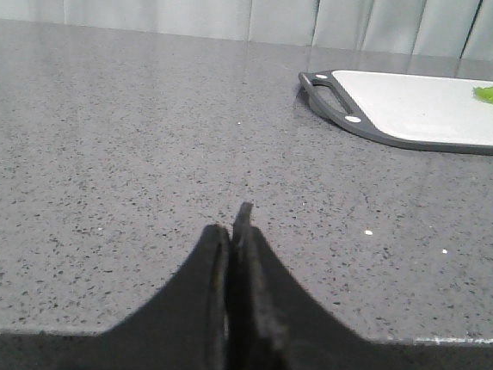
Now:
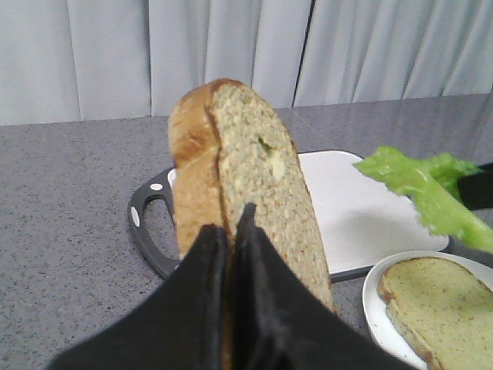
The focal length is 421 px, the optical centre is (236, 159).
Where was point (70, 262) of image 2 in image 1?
[246, 103]
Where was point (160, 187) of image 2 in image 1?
[325, 77]
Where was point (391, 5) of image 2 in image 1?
out of view
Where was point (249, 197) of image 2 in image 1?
out of view
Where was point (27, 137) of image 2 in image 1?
[204, 43]
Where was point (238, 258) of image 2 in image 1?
on the gripper
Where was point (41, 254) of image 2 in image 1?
[221, 96]
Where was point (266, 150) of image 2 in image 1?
out of view
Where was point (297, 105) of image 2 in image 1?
[465, 56]
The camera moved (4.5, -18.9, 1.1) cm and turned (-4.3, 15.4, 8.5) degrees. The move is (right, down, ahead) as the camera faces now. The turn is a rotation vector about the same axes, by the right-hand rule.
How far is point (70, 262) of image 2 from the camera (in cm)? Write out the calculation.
In image 1: (246, 103)
Lens distortion: small
Without the rotation = (246, 103) rotated by (4.3, -15.4, -8.5) degrees = (119, 76)
Parallax in y = 76 - 262 = -186 px
Pixels from centre = 76 - 159 = -83 px
Depth = (focal length * move down - pixels from centre * move ahead) / parallax = (421 * (-18.9) - (-83) * 1.1) / (-186) = (-7956.9 - (-91.3)) / (-186) = -7865.6 / (-186) = 42.3 cm
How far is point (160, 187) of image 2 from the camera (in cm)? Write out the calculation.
In image 1: (325, 77)
Lens distortion: small
Without the rotation = (325, 77) rotated by (4.3, -15.4, -8.5) degrees = (196, 41)
Parallax in y = 41 - 187 = -146 px
Pixels from centre = 41 - 159 = -118 px
Depth = (focal length * move down - pixels from centre * move ahead) / parallax = (421 * (-18.9) - (-118) * 1.1) / (-146) = (-7956.9 - (-129.8)) / (-146) = -7827.1 / (-146) = 53.6 cm
